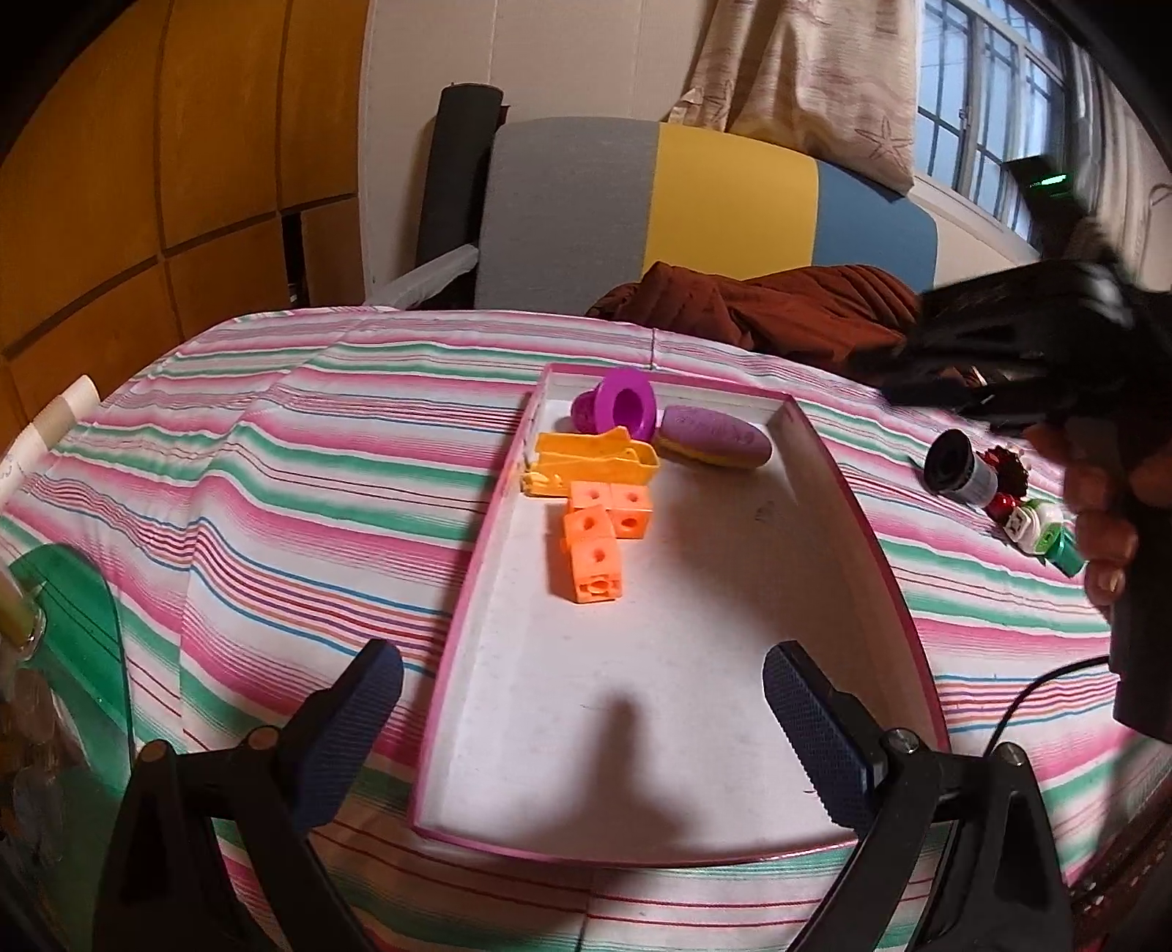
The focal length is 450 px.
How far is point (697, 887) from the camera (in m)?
0.108
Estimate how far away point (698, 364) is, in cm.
41.2
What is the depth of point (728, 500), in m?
0.255
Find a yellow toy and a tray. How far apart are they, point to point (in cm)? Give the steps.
Yellow toy: pixel (594, 458), depth ≈ 24.5 cm
Tray: pixel (843, 498), depth ≈ 22.7 cm
Difference across the image ≈ 14.5 cm
Depth difference = 24.5 − 22.7 = 1.8 cm
Straight-line distance = √(difference across the image² + depth difference²) = √(14.5² + 1.8²) = 14.6 cm
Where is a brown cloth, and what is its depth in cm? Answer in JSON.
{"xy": [770, 307], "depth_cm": 48.1}
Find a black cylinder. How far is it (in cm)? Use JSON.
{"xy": [957, 465], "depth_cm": 27.8}
